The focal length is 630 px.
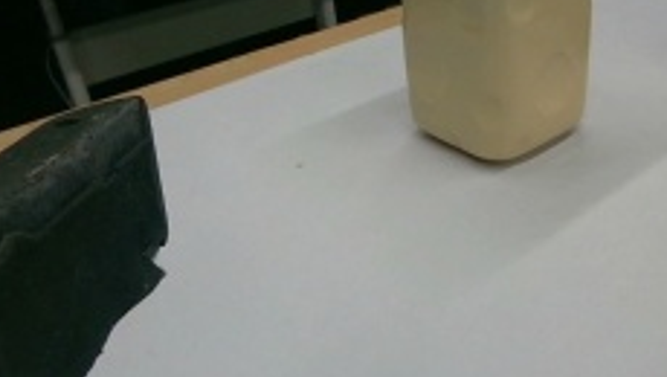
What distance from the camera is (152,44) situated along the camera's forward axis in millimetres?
1753

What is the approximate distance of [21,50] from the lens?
163.1 centimetres

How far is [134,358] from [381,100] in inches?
9.17

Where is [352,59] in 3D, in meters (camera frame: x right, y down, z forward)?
(0.016, -0.101, 0.488)

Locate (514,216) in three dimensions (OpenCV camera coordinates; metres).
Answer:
(0.086, 0.013, 0.289)

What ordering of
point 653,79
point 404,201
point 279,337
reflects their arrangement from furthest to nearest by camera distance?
1. point 653,79
2. point 404,201
3. point 279,337

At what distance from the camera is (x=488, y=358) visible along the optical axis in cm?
22.2

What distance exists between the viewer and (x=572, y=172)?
311 mm

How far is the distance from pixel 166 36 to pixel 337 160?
152.9 centimetres

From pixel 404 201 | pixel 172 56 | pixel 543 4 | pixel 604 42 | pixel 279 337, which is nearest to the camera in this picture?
pixel 279 337

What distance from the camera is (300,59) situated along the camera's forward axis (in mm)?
502

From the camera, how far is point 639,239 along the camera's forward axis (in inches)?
10.25

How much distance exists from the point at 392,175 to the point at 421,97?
47mm

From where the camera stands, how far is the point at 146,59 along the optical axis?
176.6cm

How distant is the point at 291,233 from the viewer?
303 millimetres

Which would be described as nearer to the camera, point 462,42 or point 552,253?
point 552,253

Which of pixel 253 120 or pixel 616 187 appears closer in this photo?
pixel 616 187

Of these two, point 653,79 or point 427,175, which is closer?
point 427,175

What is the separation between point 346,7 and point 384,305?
217.5 cm

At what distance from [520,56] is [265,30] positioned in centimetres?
168.7

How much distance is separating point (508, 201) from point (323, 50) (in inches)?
10.35

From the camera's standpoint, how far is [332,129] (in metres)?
0.391

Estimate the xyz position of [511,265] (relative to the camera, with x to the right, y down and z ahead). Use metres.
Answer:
(0.076, 0.033, 0.261)
